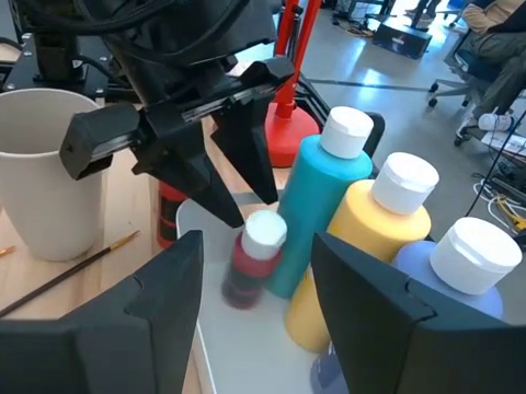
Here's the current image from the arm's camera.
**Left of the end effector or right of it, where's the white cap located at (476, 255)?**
Right.

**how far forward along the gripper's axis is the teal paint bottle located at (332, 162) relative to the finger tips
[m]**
0.12 m.

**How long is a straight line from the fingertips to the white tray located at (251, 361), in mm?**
184 mm.

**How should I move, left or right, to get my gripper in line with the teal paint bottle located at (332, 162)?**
Right.

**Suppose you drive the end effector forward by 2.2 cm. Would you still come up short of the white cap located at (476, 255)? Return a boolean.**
True

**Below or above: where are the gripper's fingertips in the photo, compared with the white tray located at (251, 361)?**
Above.

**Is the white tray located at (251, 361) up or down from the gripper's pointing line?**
Down.

